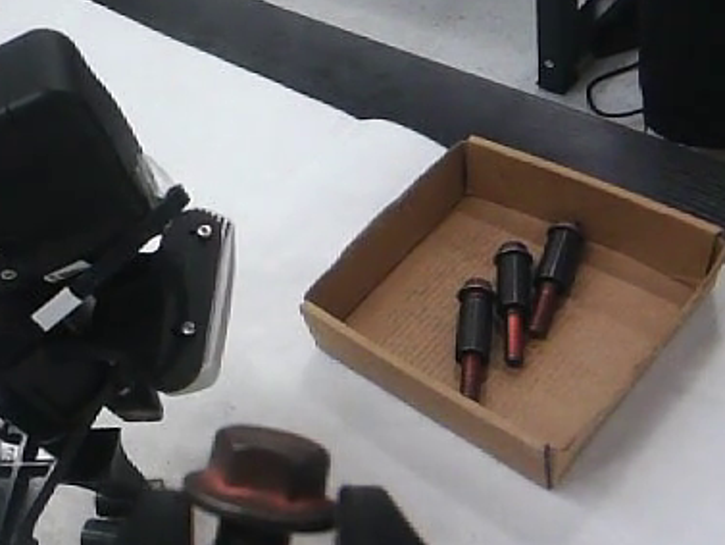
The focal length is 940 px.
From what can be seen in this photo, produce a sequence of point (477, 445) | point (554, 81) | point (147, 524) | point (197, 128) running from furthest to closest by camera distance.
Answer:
point (554, 81) > point (197, 128) > point (477, 445) > point (147, 524)

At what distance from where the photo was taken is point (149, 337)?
336mm

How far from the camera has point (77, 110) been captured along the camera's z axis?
287 mm

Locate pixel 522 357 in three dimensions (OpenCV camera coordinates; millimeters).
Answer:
(81, 44, 495)

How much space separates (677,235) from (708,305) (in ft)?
0.130

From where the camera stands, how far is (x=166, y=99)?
2.295 feet

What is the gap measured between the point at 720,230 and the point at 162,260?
285 mm

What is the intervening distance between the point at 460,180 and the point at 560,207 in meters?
0.061

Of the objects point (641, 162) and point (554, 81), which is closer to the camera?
point (641, 162)

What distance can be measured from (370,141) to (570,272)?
0.574 feet

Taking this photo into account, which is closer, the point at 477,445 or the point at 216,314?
the point at 216,314

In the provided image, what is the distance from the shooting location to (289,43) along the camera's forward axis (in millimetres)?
721

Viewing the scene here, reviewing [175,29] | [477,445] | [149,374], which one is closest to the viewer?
[149,374]

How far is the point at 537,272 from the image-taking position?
52.4 centimetres

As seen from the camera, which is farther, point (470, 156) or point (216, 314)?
point (470, 156)

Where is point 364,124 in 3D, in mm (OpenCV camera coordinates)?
(1, -100, 642)

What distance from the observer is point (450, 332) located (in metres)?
0.519

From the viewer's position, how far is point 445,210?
0.570 meters

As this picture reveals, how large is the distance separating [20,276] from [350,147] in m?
0.345

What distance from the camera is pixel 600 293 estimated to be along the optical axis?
52.1 centimetres

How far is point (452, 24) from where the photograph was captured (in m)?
1.854

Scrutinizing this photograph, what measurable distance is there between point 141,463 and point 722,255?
12.31 inches

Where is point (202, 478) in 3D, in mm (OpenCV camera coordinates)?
(-20, 26, 118)
